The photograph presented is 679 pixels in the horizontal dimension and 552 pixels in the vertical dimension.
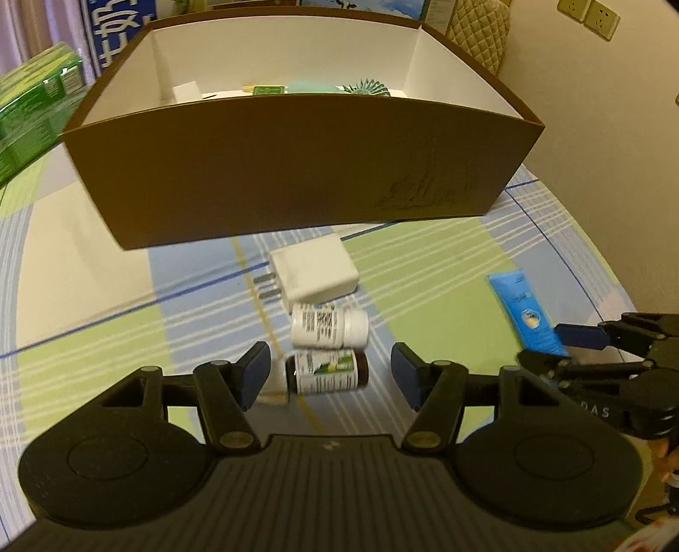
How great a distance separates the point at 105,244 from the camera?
0.215m

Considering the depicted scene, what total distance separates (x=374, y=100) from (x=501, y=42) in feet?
2.549

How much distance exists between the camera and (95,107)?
14.9 centimetres

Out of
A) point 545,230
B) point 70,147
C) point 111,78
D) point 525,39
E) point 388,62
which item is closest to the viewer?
point 70,147

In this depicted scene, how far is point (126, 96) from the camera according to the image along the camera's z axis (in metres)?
0.201

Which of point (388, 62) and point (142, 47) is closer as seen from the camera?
point (142, 47)

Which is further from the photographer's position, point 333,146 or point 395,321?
point 395,321

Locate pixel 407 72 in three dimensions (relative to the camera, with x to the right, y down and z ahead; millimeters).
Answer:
(98, -284, 376)

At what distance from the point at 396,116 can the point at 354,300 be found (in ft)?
0.420

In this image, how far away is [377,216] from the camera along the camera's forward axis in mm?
261

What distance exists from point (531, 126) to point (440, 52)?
182 millimetres

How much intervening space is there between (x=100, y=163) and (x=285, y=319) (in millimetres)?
159

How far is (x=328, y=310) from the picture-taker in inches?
7.61

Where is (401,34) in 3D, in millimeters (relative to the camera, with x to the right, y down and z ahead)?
(82, -310, 321)

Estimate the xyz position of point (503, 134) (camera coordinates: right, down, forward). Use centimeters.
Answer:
(12.4, -10.5, 20.0)

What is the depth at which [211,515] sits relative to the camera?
0.038m

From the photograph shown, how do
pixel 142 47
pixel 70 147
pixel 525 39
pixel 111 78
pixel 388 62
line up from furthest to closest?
pixel 525 39 → pixel 388 62 → pixel 142 47 → pixel 111 78 → pixel 70 147

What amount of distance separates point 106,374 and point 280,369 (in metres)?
0.124

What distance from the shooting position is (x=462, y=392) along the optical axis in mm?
82

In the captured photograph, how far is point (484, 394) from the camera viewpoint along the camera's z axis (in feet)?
0.293

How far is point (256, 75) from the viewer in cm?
33.7

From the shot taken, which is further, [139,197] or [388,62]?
[388,62]

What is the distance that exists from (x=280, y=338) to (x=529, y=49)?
94.6cm
